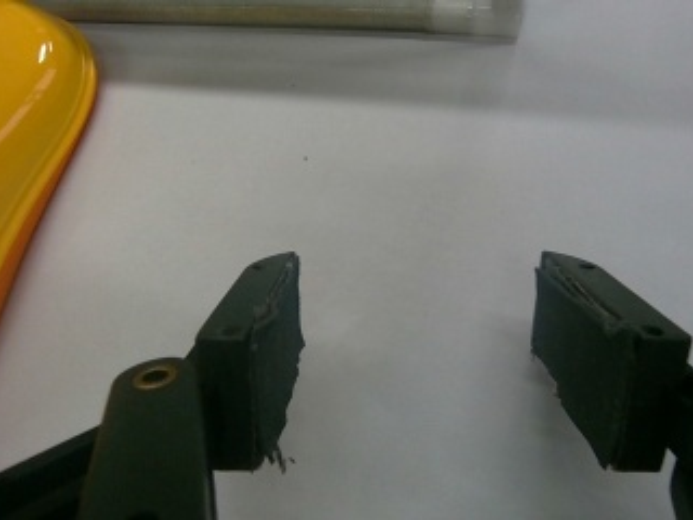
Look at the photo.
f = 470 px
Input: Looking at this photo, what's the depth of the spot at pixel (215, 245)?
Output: Roughly 14.9 centimeters from the viewpoint.
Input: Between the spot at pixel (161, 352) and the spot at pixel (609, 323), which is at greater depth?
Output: The spot at pixel (161, 352) lies farther out.
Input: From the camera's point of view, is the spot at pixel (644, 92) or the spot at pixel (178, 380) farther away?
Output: I think the spot at pixel (644, 92).
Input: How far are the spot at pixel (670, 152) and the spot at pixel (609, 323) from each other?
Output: My estimate is 9.8 centimeters.
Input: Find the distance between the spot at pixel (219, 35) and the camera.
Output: It's about 21.2 centimeters away.
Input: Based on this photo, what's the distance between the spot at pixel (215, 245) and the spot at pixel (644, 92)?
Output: roughly 14.8 centimeters
